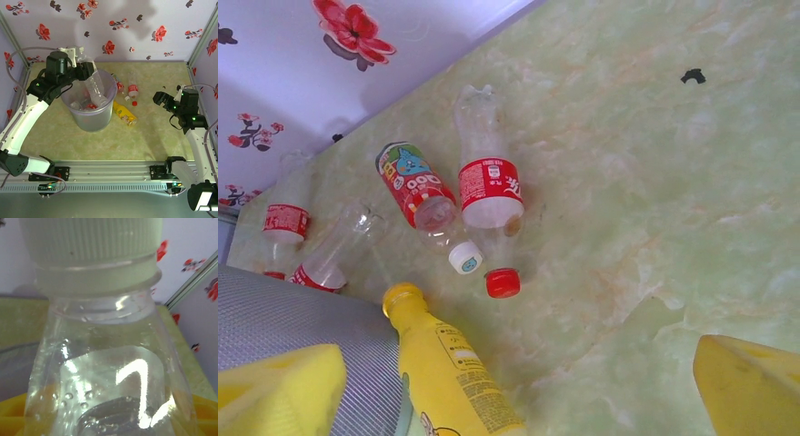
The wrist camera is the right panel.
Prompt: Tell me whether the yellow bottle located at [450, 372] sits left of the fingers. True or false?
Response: True

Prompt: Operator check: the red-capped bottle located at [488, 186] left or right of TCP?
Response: That's left.

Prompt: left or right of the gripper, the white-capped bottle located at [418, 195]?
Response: Left, judging by the image.

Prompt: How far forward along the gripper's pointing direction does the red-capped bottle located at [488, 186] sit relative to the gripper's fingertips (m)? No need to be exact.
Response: 0.25 meters more.

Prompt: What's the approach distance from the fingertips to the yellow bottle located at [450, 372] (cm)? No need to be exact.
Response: Close to 14 centimeters.

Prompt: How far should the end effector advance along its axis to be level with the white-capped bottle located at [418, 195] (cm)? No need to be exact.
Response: I'd say 29 centimeters.

